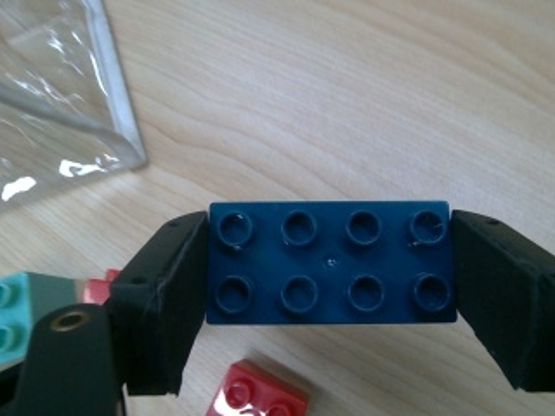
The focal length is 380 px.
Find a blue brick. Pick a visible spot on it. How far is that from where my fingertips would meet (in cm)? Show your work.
Where the fingertips would meet: at (325, 230), depth ≈ 11.2 cm
Blue brick: at (318, 262), depth ≈ 9.5 cm
Forward = object depth − fingertip depth = 9.5 − 11.2 = -1.7 cm
Right of the fingertips ≈ -0.3 cm
Down from the fingertips ≈ 0.7 cm
Total distance = √(forward² + right² + down²) = √((-1.7)² + (-0.3)² + 0.7²) = 1.9 cm
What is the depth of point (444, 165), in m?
0.173
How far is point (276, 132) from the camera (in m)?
0.185
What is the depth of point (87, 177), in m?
0.186
